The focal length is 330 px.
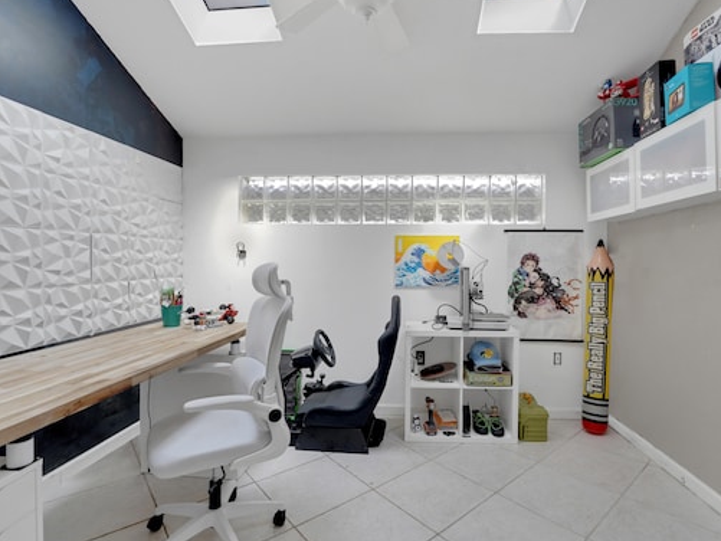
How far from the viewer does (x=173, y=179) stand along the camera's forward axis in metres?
3.04

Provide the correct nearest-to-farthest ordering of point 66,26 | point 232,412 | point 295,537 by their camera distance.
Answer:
point 295,537, point 232,412, point 66,26

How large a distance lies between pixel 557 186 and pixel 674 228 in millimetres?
948

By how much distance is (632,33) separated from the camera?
77.2 inches

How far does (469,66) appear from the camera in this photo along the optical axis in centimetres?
227

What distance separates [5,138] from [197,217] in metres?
1.39

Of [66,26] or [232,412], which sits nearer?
[232,412]

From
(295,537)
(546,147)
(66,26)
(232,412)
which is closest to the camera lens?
(295,537)

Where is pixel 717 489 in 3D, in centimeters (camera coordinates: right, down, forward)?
(193, 118, 162)

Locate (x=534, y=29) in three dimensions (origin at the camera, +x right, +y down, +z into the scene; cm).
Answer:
(116, -160, 205)

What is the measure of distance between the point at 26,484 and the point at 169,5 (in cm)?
255

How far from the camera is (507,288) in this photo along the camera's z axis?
2.81 meters

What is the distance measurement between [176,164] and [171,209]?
0.42 meters

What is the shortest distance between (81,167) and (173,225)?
898 mm

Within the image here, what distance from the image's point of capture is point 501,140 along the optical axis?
2784 mm

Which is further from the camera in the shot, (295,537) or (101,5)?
(101,5)

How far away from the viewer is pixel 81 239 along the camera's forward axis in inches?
87.1

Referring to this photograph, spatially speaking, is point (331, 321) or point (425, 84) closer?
point (425, 84)

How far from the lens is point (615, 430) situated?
2.47 meters

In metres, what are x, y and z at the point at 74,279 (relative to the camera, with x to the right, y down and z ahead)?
(-1.73, 0.05, 2.20)

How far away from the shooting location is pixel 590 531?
1.02 metres

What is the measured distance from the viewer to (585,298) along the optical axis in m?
2.69

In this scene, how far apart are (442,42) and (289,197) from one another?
1756 mm
